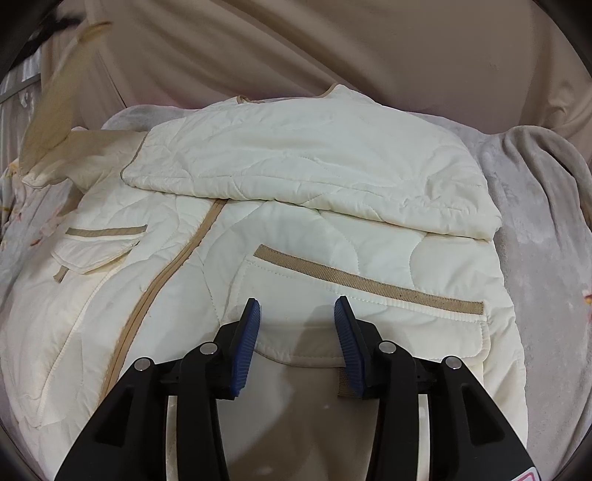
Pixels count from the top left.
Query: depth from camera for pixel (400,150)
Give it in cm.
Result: about 18.5 cm
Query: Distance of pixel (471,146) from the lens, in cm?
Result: about 25.1 cm
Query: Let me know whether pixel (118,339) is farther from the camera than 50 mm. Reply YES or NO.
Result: YES
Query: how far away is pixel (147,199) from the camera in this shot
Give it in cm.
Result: about 19.7 cm
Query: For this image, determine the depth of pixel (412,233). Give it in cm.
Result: about 14.9 cm
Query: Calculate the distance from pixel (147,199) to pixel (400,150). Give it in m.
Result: about 0.258 m
